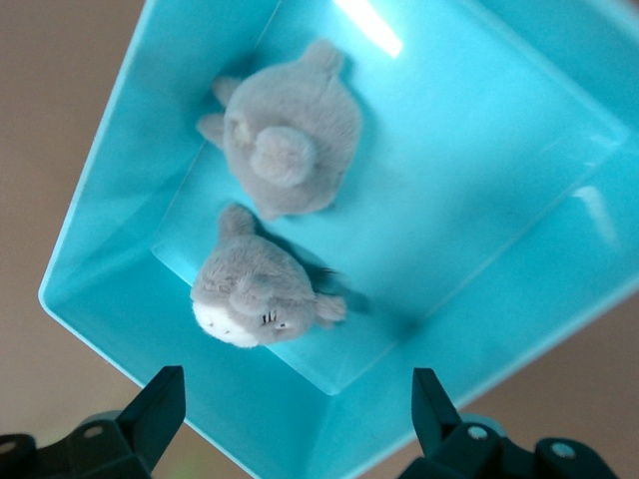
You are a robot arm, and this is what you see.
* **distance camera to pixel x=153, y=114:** 225 millimetres.
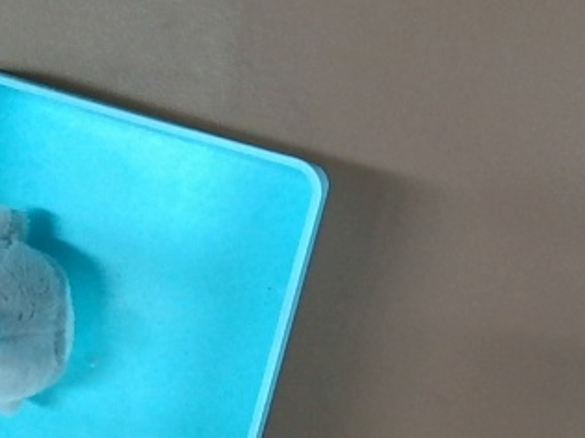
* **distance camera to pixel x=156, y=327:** 445 millimetres.
